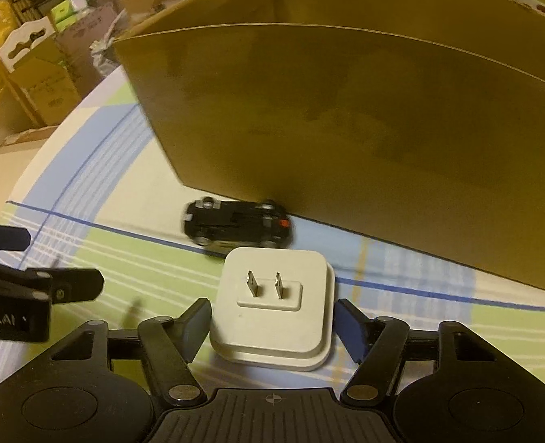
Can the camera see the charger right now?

yep

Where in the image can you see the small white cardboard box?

not found

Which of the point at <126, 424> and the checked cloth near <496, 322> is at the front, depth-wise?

the point at <126, 424>

